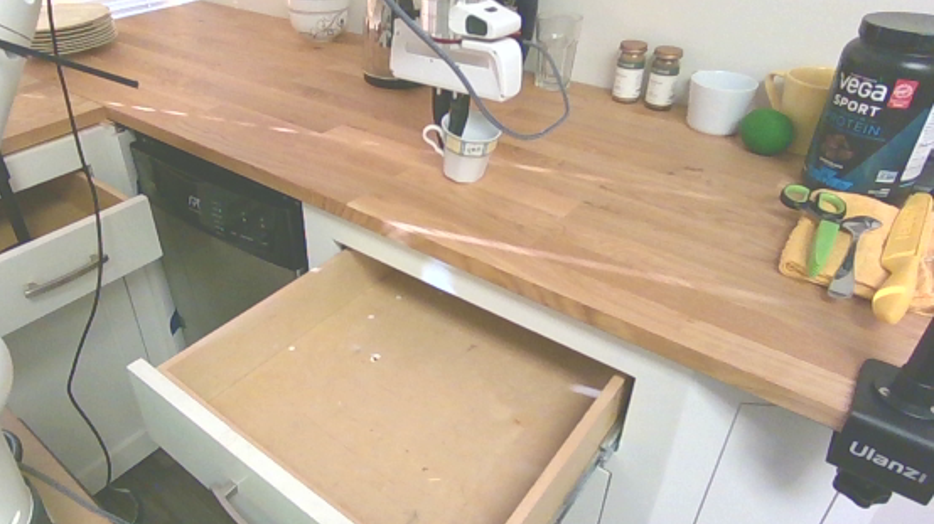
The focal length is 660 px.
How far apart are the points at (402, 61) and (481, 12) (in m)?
0.153
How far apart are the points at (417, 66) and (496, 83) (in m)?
0.132
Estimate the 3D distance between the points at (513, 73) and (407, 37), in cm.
16.8
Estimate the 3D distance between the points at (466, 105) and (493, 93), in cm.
6.9
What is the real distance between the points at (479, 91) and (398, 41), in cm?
14.7
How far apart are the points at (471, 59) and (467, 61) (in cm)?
0.6
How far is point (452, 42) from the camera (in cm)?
84.9
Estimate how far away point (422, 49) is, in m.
0.900
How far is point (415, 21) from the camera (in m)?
0.905
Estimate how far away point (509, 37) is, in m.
0.829
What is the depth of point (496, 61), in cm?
81.8
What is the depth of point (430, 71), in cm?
90.0
